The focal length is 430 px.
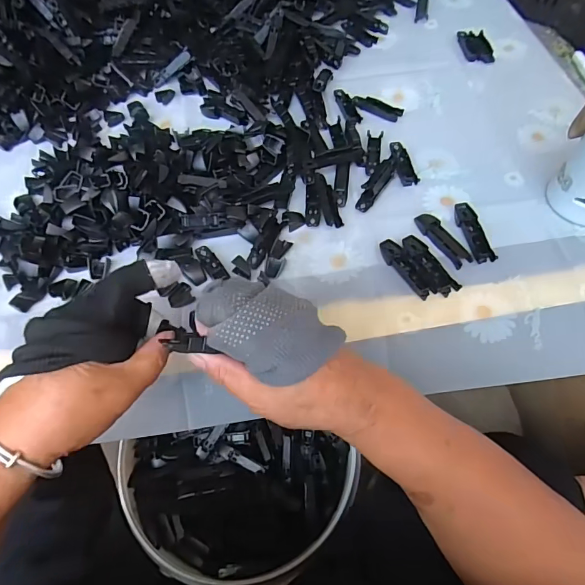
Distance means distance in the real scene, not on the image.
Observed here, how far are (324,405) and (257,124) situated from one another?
360 mm

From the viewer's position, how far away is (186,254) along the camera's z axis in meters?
0.42

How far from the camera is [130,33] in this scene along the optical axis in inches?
21.85

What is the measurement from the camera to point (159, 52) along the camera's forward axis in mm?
574

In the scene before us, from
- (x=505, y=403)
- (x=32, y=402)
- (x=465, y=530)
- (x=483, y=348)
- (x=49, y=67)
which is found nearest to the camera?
(x=32, y=402)

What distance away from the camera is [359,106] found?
0.51 meters

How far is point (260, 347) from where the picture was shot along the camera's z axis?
243 mm

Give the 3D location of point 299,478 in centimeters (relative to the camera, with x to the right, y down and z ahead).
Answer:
(0.9, 22.6, 52.3)

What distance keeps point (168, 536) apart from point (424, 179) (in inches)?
19.26

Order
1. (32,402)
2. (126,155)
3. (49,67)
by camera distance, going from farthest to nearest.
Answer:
(49,67) → (126,155) → (32,402)

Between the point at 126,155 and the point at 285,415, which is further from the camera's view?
the point at 126,155

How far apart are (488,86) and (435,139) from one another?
4.59 inches

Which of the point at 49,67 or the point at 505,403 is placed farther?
the point at 505,403

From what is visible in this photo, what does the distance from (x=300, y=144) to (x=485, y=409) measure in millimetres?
646

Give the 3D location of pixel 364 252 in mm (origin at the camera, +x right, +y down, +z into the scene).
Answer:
(69, -39, 416)

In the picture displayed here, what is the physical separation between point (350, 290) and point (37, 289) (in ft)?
0.97

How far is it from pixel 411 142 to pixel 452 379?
27.3 cm

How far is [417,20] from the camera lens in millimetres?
607

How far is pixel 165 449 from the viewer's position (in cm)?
52.7

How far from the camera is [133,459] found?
544 mm

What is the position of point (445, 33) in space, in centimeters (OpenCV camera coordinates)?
(20.9, -35.3, 58.7)

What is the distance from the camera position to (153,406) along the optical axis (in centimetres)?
36.4

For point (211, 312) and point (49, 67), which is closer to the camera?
point (211, 312)
